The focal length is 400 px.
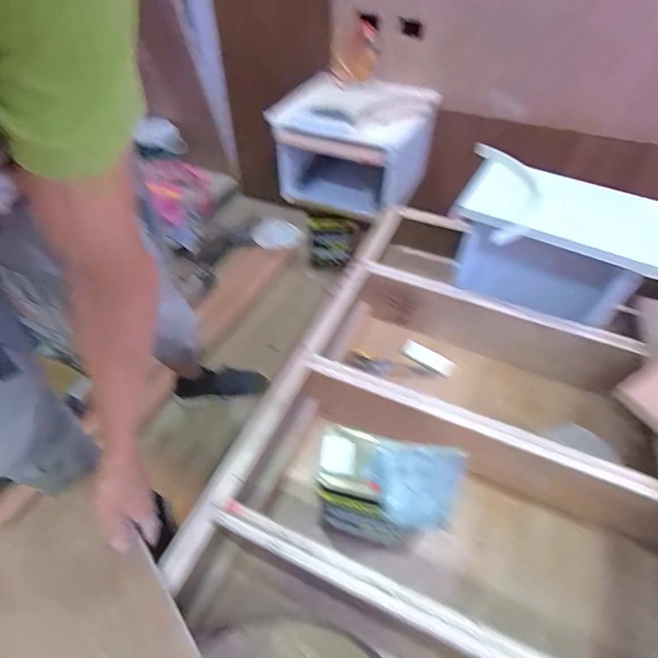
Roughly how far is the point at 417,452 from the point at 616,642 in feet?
1.50

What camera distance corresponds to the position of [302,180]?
1.29m

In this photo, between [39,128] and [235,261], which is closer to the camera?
[39,128]

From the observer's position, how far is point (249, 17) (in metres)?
1.44

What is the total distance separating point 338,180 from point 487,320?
0.65 meters

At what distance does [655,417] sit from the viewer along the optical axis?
646 mm

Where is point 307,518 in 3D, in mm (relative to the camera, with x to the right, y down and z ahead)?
(-41, 347, 724)

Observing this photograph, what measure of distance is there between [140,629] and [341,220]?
1249mm

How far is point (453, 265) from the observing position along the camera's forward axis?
3.598ft

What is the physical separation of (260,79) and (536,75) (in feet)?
3.26

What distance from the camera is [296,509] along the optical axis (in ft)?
2.40

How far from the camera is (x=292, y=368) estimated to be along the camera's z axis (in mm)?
758

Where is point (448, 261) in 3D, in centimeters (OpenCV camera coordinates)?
(32.2, -18.0, 110.0)

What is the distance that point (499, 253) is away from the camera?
3.320 feet

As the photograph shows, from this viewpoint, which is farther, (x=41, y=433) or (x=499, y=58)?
(x=499, y=58)

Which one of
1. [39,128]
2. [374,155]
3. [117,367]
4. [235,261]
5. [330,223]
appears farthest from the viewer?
[235,261]

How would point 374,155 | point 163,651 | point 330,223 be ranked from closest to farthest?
point 163,651 → point 374,155 → point 330,223

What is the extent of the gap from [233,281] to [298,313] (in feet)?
0.99

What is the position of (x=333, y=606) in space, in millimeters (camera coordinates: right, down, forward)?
(7, 444, 629)

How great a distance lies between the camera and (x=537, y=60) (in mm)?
1420

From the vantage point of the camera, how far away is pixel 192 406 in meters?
1.14

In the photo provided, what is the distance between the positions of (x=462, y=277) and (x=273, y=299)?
0.70m
